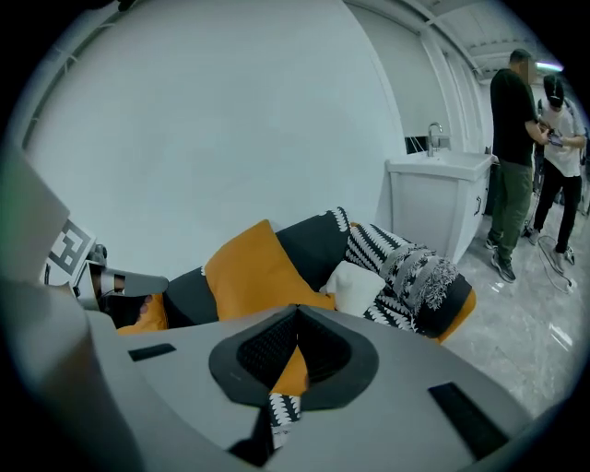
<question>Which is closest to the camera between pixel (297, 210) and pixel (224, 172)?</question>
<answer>Pixel (224, 172).</answer>
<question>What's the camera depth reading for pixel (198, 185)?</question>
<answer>52.2 cm or so.</answer>
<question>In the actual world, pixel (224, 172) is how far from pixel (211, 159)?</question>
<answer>Roughly 8.2 cm in a straight line.</answer>
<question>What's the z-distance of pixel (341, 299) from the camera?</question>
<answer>Roughly 50.2 cm from the viewpoint.</answer>
